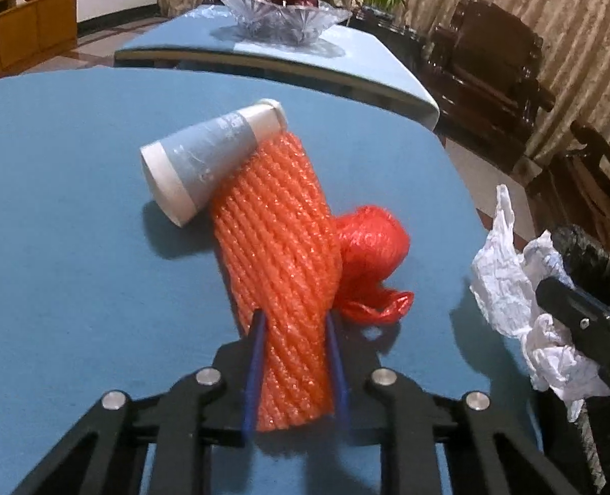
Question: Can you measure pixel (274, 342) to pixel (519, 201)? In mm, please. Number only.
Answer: 1785

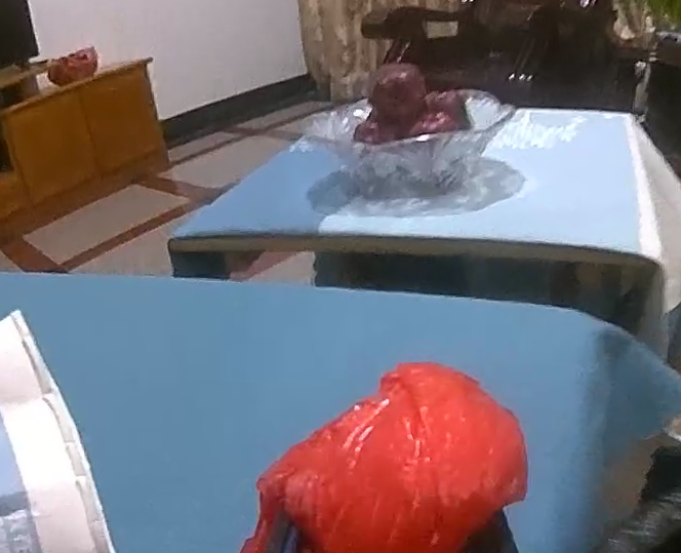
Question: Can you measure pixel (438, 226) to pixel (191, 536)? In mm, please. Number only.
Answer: 426

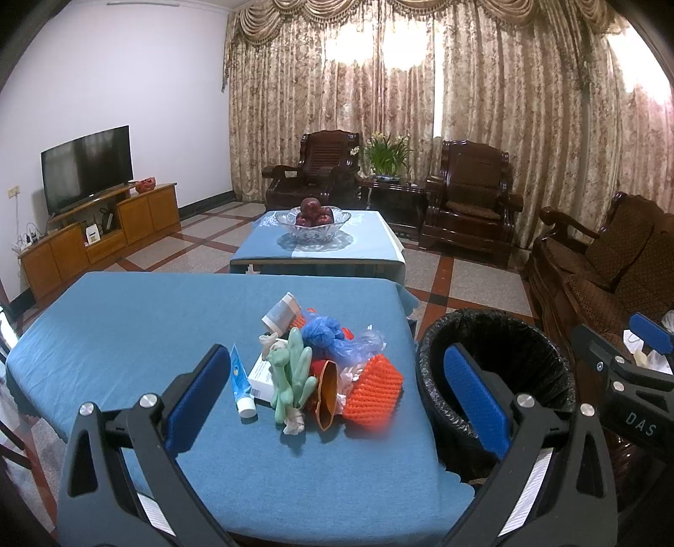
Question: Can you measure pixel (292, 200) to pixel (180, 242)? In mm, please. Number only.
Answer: 1253

